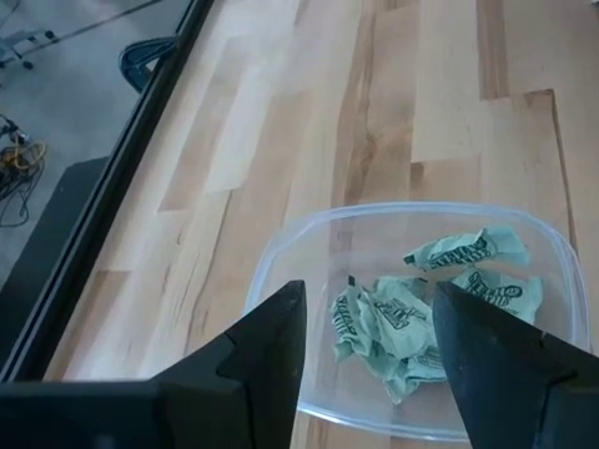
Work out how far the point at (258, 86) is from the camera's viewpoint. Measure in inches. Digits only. 14.8
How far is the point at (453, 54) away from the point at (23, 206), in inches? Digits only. 105.5
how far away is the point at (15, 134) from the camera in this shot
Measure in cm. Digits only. 288.9
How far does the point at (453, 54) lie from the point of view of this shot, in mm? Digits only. 285
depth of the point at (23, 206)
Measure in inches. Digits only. 94.2
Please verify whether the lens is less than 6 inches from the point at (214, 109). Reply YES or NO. NO.
